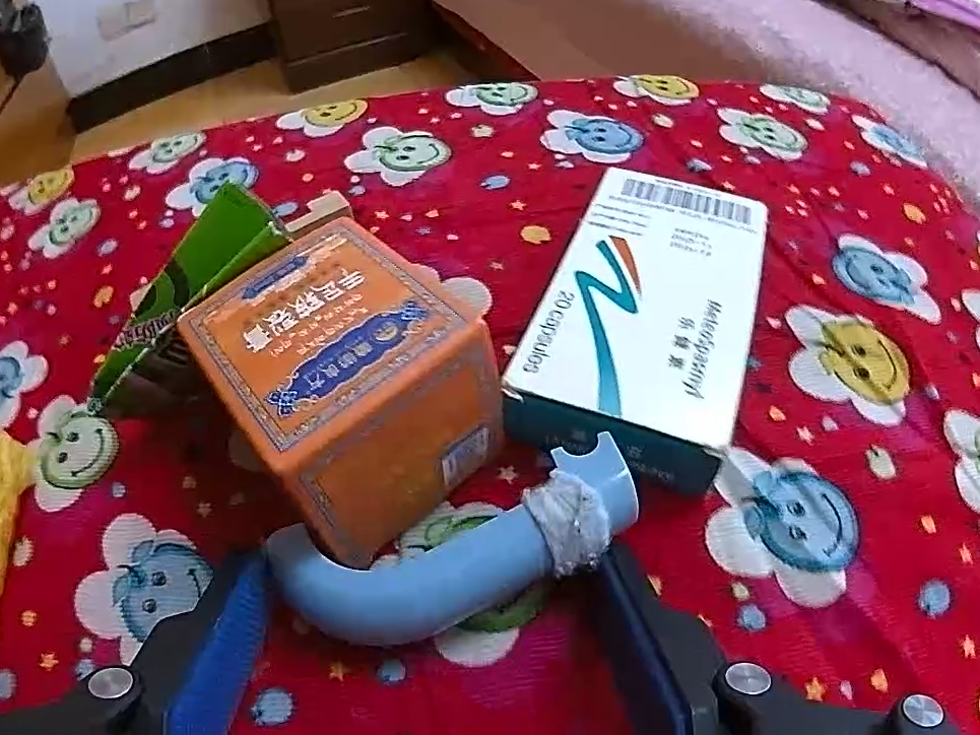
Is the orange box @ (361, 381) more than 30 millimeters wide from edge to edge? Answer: yep
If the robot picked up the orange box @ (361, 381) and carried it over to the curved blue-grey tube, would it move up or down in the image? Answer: down
